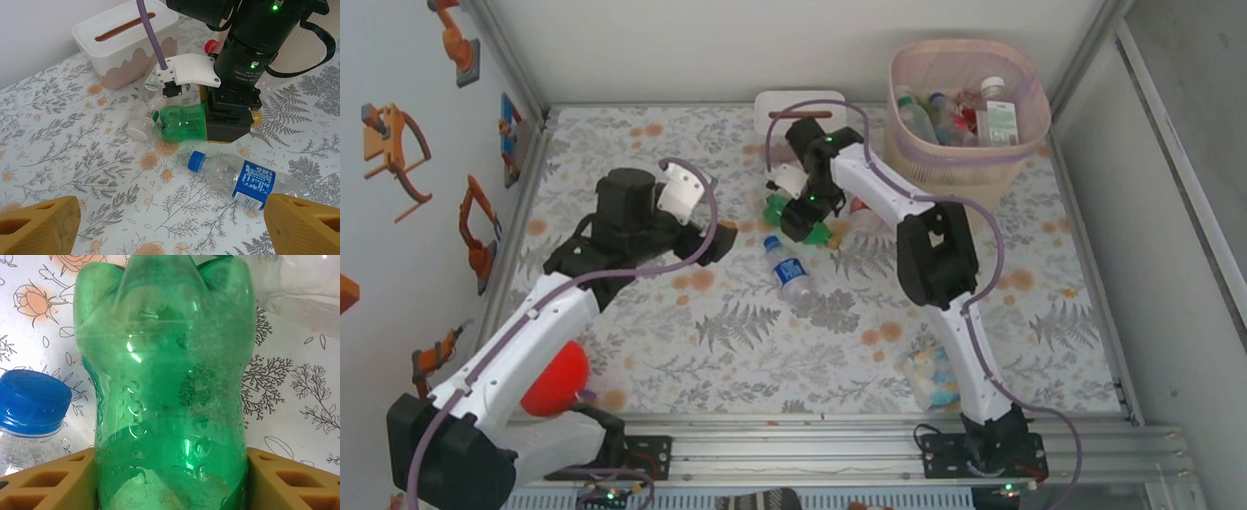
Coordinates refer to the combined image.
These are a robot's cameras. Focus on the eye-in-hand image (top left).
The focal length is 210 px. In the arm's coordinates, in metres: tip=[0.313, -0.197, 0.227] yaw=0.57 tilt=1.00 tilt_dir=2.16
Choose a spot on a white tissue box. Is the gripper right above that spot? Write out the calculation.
White tissue box: at (125, 45)
Going straight down, the gripper lands at: (180, 240)
Offset right in the picture ≈ -0.083 m
Offset up in the picture ≈ 0.297 m
Picture right, in the arm's axes = (cos(yaw), sin(yaw)) = (cos(0.57), sin(0.57)) = (0.842, 0.540)
Picture up, in the arm's axes = (-sin(yaw), cos(yaw)) = (-0.540, 0.842)
Move = offset right × picture right + offset up × picture up = -0.083 × (0.842, 0.540) + 0.297 × (-0.540, 0.842) = (-0.230, 0.205) m
Target = tip + move = (0.313, -0.197) + (-0.230, 0.205) = (0.083, 0.008) m
Distance to move = √((-0.230)² + 0.205²) = 0.308 m
Lined up (within 0.02 m)? 0.308 ≥ 0.02, so no
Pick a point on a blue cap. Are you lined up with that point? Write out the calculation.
Blue cap: at (196, 161)
Going straight down, the gripper lands at: (180, 240)
Offset right in the picture ≈ 0.028 m
Offset up in the picture ≈ 0.099 m
Picture right, in the arm's axes = (cos(yaw), sin(yaw)) = (cos(0.57), sin(0.57)) = (0.842, 0.540)
Picture up, in the arm's axes = (-sin(yaw), cos(yaw)) = (-0.540, 0.842)
Move = offset right × picture right + offset up × picture up = 0.028 × (0.842, 0.540) + 0.099 × (-0.540, 0.842) = (-0.030, 0.098) m
Target = tip + move = (0.313, -0.197) + (-0.030, 0.098) = (0.283, -0.099) m
Distance to move = √((-0.030)² + 0.098²) = 0.102 m
Lined up (within 0.02 m)? 0.102 ≥ 0.02, so no
